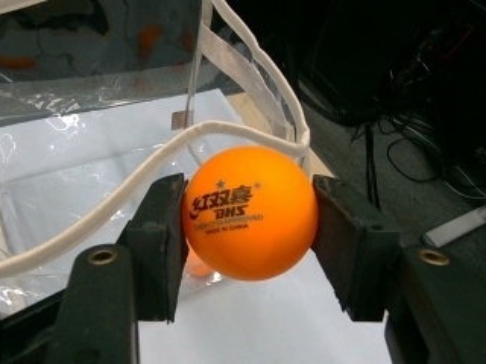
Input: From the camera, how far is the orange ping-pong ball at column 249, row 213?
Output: ~7.0 centimeters
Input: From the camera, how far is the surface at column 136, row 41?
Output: ~31.6 centimeters
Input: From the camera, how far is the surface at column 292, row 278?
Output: ~37.4 centimeters
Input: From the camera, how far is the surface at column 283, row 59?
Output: ~143.5 centimeters
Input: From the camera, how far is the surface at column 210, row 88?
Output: ~52.7 centimeters
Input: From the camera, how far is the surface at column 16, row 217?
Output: ~32.7 centimeters
